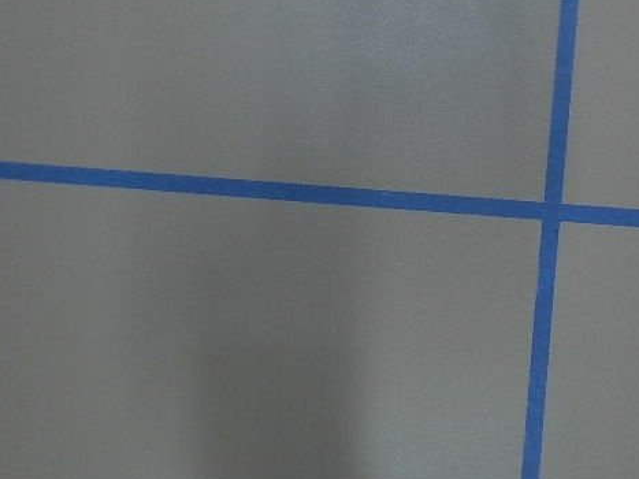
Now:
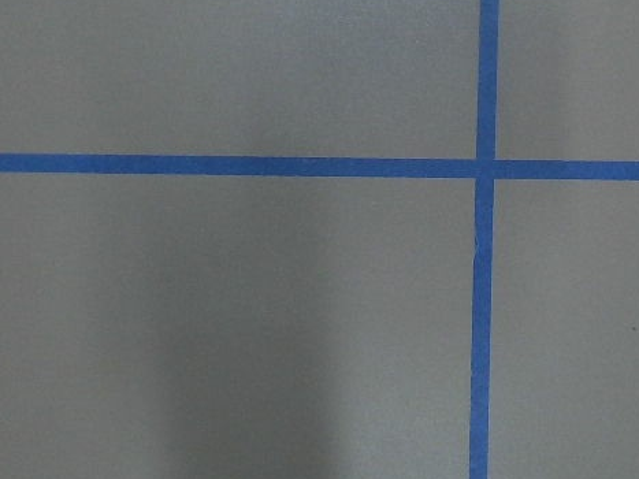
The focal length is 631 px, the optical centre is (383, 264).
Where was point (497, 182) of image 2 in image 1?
[563, 225]
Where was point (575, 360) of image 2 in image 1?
[627, 399]
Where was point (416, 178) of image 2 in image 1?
[486, 216]
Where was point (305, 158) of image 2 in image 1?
[383, 190]
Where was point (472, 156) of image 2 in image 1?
[540, 199]
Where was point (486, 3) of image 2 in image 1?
[562, 57]
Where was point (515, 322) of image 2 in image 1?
[571, 358]
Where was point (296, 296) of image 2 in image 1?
[365, 320]
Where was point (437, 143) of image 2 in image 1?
[508, 184]
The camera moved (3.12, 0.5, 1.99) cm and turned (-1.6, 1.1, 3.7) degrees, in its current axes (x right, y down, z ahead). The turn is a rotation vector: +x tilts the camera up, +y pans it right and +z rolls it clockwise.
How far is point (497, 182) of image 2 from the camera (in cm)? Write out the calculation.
Same point in image 1: (563, 225)
Lens distortion: small
Without the rotation = (563, 225) rotated by (1.6, -1.1, -3.7) degrees = (547, 196)
Shift in x = 547 - 497 = 50 px
Pixels from centre = 547 - 383 = 164 px
Depth = (focal length * move right - pixels from centre * move ahead) / shift = (631 * 3.12 - 164 * 1.99) / 50 = (1968.72 - 326.36) / 50 = 1642.36 / 50 = 32.8 cm
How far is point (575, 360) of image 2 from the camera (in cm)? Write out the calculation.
Same point in image 1: (627, 399)
Lens distortion: small
Without the rotation = (627, 399) rotated by (1.6, -1.1, -3.7) degrees = (619, 364)
Shift in x = 619 - 575 = 44 px
Pixels from centre = 619 - 383 = 236 px
Depth = (focal length * move right - pixels from centre * move ahead) / shift = (631 * 3.12 - 236 * 1.99) / 44 = (1968.72 - 469.64) / 44 = 1499.08 / 44 = 34.1 cm
